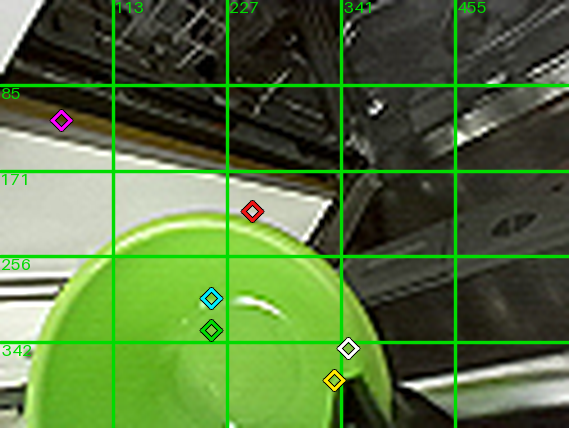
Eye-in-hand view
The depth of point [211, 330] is 7.1 in.
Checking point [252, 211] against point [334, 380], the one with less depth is point [334, 380].
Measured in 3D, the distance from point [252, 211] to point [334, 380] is 22.6 in.
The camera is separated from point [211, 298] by 6.9 in.
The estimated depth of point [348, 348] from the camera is 5.3 in.
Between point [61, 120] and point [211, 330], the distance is 13.6 in.
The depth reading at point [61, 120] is 16.9 in.
